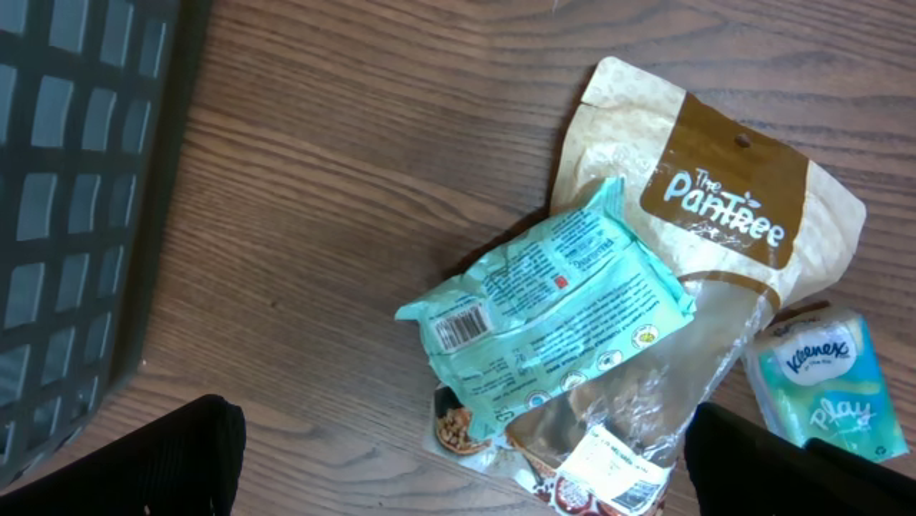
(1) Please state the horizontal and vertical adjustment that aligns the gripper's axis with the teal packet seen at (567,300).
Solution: To line the gripper up with the teal packet seen at (567,300) in its own frame, it should move 5.0 centimetres to the right and 3.9 centimetres down.
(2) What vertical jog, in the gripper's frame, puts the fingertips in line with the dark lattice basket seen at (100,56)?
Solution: The up/down offset of the dark lattice basket seen at (100,56) from the tool axis, in the gripper's own frame, is 6.4 centimetres up.
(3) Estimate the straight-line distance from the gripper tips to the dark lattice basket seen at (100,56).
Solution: The distance from the fingertips to the dark lattice basket is 20.3 centimetres.
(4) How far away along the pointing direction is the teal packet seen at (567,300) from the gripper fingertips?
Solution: To be level with the teal packet seen at (567,300), the gripper must still advance 11.4 centimetres.
